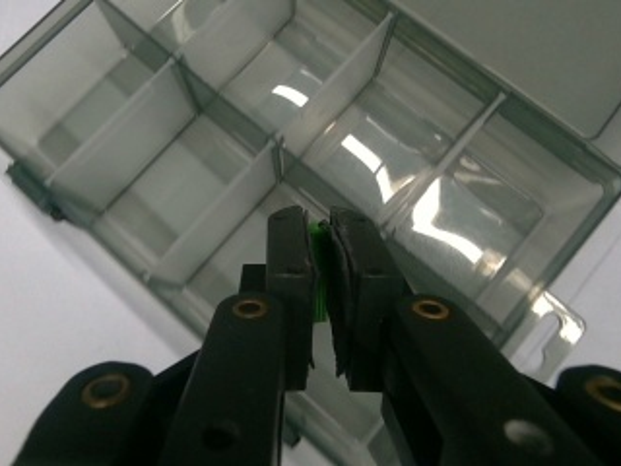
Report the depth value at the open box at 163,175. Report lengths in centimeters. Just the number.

18.0

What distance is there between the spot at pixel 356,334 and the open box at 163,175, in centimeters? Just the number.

13.2

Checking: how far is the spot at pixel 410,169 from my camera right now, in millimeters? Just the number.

183

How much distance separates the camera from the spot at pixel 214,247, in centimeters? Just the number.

17.2

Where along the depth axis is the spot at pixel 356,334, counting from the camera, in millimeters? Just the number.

79

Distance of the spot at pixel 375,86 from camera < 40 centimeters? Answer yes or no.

Yes

